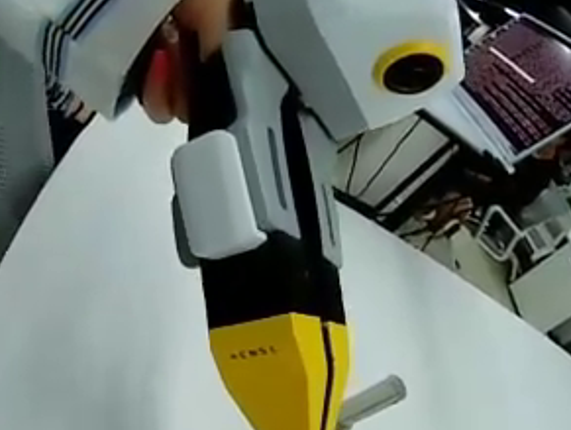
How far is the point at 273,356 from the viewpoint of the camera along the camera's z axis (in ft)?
0.327

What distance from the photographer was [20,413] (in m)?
0.168

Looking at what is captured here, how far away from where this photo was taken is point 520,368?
0.575 metres

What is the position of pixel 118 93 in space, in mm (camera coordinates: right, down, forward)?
(-61, -48, 143)

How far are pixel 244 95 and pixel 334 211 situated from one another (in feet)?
0.246

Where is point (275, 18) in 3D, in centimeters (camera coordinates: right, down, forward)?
(-0.3, -6.0, 11.7)

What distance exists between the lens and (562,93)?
0.496 meters

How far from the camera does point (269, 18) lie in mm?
117

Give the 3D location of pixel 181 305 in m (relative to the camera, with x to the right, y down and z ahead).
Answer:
(-0.074, 0.063, 0.284)

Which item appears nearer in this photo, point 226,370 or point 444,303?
point 226,370

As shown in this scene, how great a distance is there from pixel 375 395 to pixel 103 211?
0.801ft

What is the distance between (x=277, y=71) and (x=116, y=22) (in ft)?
0.200

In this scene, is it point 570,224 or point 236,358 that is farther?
point 570,224

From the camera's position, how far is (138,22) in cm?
13.0

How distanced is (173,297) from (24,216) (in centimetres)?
13.3

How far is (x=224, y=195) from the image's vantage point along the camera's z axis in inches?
4.00

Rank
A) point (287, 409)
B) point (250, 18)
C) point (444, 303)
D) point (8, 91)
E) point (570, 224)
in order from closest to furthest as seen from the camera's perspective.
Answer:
1. point (287, 409)
2. point (250, 18)
3. point (8, 91)
4. point (444, 303)
5. point (570, 224)

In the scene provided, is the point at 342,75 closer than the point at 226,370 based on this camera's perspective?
No

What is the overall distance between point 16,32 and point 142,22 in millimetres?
60

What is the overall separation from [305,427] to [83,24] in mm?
153

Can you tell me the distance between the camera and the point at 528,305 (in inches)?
120.87

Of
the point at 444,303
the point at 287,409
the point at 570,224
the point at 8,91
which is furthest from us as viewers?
the point at 570,224

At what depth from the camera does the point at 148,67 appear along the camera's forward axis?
0.142 meters
